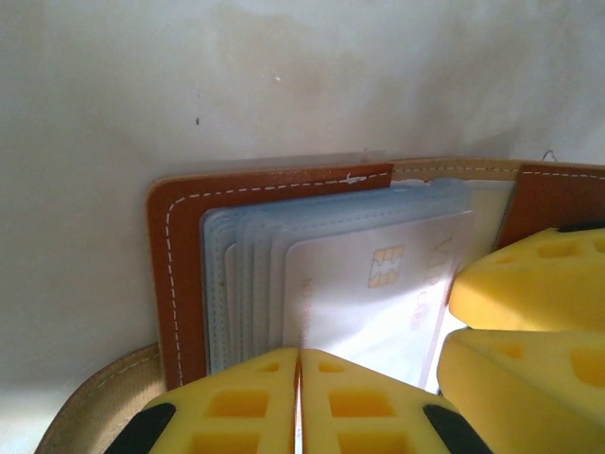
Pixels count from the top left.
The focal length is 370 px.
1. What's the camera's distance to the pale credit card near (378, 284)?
93mm
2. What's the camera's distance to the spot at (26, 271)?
69mm
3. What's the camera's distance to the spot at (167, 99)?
67mm
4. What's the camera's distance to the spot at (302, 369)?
78mm
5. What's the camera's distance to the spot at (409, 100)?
90mm
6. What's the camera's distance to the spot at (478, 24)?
89mm
